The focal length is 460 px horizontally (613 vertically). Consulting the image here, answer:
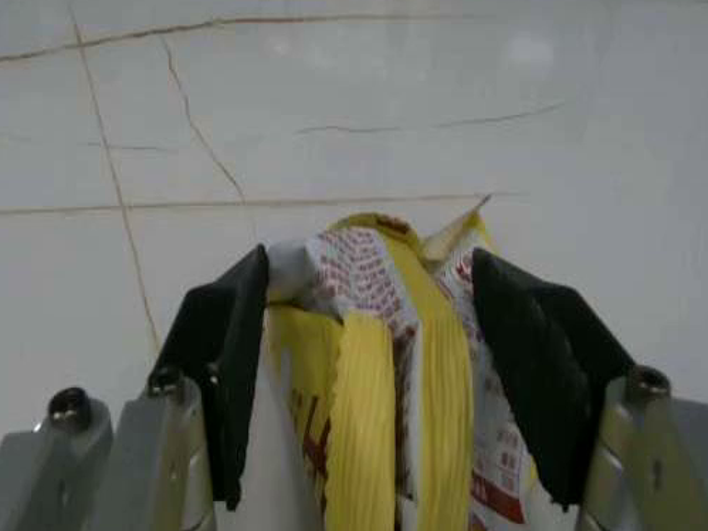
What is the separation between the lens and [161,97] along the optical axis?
8.80 inches

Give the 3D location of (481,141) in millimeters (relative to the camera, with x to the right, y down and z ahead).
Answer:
(53, -39, 195)

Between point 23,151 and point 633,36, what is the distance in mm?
299

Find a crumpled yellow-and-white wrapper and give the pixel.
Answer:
(390, 402)

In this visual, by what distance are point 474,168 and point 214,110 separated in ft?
0.397

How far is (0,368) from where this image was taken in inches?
5.48

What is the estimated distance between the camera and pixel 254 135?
203 millimetres

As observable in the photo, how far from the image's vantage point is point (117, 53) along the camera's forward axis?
0.819ft

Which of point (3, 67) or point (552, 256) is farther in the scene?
point (3, 67)

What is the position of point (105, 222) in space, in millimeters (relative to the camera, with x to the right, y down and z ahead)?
(-99, -13, 175)

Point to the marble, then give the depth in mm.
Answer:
(85,104), 223 mm

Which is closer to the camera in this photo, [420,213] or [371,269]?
[371,269]

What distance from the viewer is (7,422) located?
0.129 meters

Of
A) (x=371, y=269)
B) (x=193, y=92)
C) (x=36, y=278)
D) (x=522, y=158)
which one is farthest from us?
(x=193, y=92)

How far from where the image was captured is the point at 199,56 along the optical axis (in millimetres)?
243

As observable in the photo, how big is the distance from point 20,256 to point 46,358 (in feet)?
0.148

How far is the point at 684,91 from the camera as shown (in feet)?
0.689

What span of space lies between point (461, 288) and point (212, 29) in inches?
7.85

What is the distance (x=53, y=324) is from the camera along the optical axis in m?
0.149
